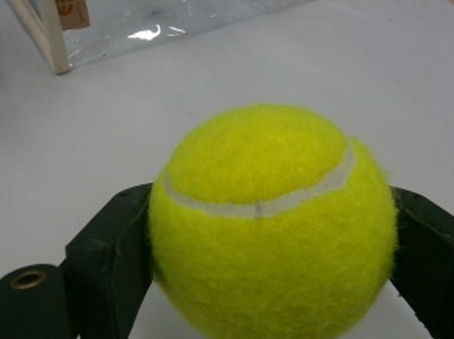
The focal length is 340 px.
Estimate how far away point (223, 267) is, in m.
0.07
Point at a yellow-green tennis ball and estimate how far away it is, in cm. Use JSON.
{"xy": [273, 213], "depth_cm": 6.7}
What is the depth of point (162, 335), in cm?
14.9
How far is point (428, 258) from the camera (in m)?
0.08
